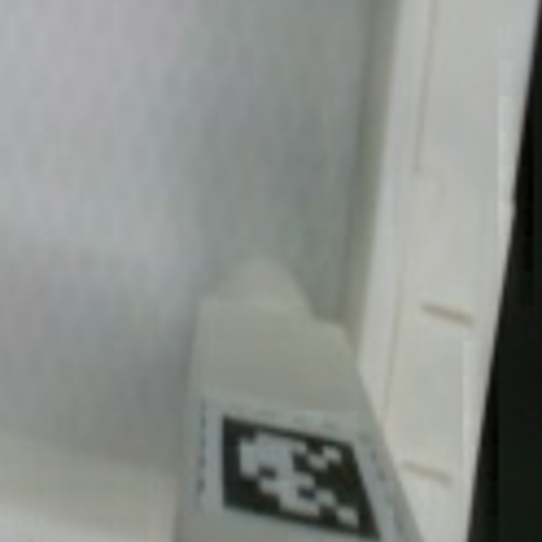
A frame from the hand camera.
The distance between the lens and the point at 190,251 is 16.8 cm.
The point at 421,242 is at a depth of 14.5 cm.
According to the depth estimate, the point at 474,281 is 14.7 cm from the camera.
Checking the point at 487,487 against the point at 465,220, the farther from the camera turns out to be the point at 487,487.
